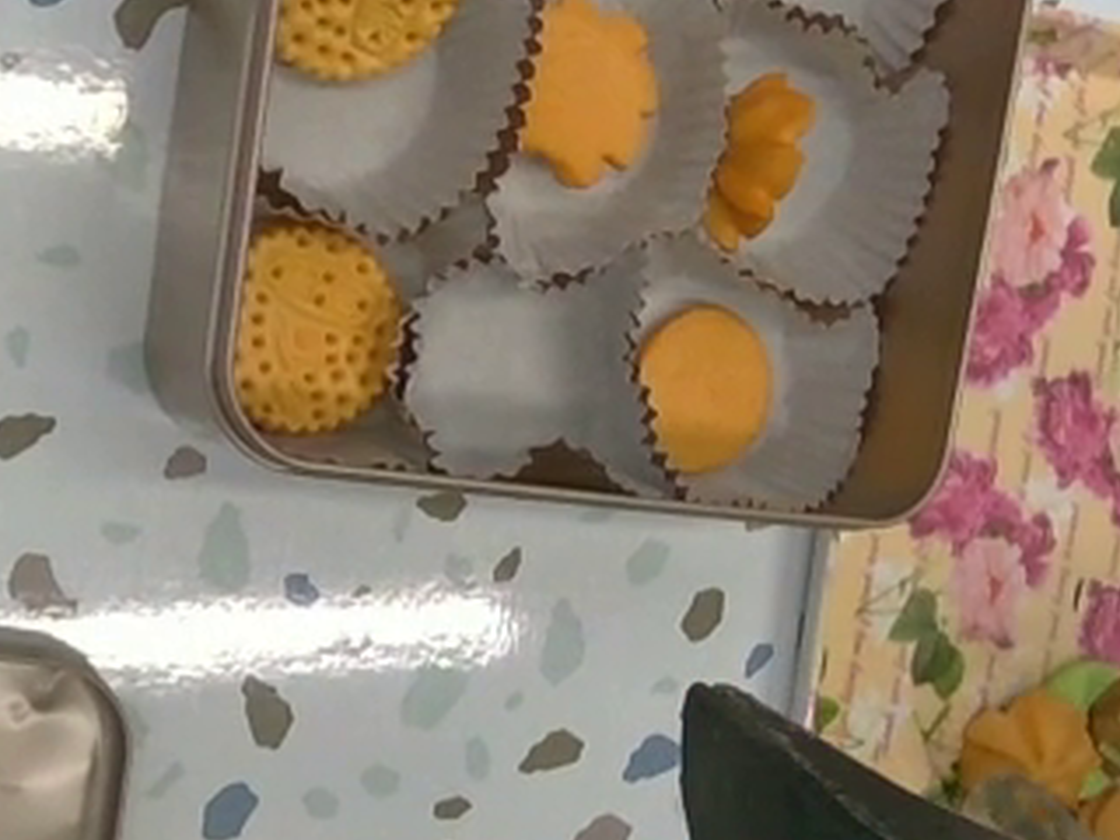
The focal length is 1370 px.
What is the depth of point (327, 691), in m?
0.34
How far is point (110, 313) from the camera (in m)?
0.30
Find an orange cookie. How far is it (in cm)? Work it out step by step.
Pixel: (593, 106)
Opposite edges: (577, 188), (608, 15)
Apparent size = √((608 - 577)² + (188 - 15)²) = 176 px
Physical size ≈ 4.1 cm
Distance = focal length · physical size / apparent size = 1370 · 4.1 / 176 = 31.9 cm
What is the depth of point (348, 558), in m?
0.33
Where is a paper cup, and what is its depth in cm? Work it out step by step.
Pixel: (831, 246)
Opposite edges: (784, 288), (844, 36)
Apparent size = √((844 - 784)² + (288 - 36)²) = 259 px
Physical size ≈ 6.2 cm
Distance = focal length · physical size / apparent size = 1370 · 6.2 / 259 = 32.8 cm
